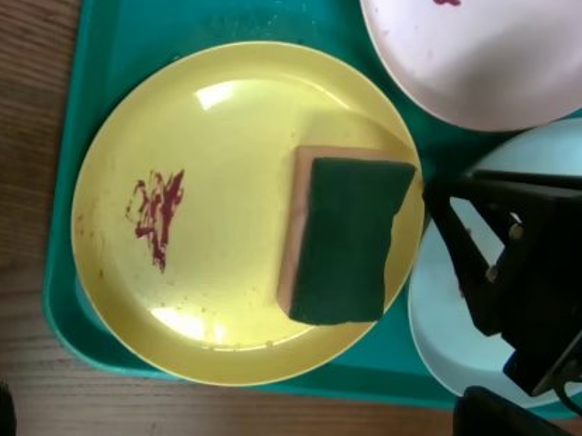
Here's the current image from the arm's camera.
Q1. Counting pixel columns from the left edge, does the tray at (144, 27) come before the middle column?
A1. Yes.

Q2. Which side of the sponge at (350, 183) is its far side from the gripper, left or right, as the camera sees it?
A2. Right.

